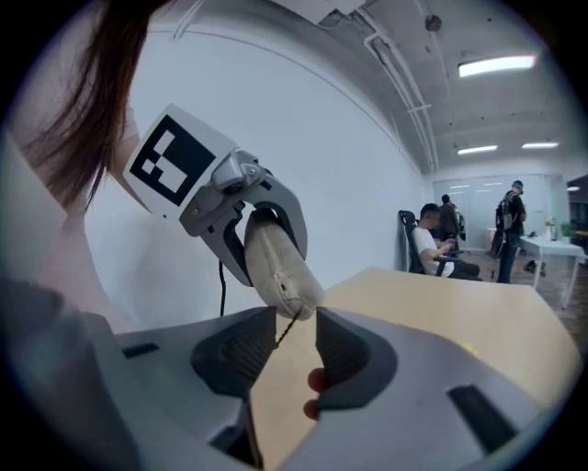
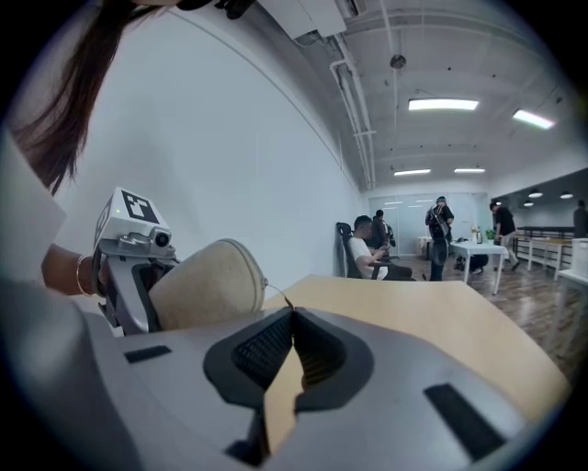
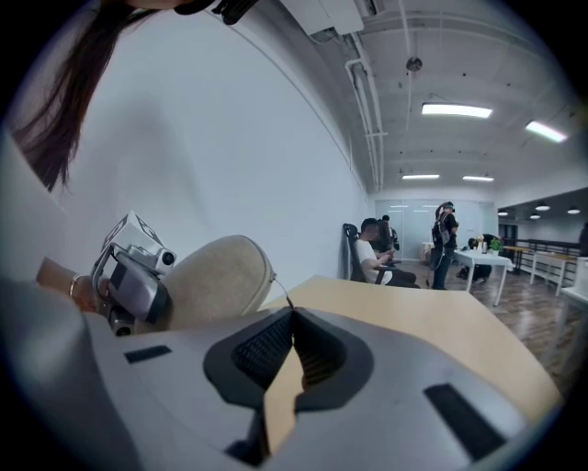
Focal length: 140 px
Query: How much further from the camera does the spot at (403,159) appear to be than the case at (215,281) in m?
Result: Roughly 3.457 m
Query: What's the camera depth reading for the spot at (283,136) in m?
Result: Roughly 0.675 m
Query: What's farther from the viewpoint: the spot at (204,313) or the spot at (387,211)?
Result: The spot at (387,211)
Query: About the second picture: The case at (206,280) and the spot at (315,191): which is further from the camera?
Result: The spot at (315,191)
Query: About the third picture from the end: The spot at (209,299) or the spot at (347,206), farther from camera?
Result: The spot at (347,206)
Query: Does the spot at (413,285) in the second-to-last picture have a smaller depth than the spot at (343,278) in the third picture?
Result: Yes
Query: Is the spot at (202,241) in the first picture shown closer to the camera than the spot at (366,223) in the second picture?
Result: Yes
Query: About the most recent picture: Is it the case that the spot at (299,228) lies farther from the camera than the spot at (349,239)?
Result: No
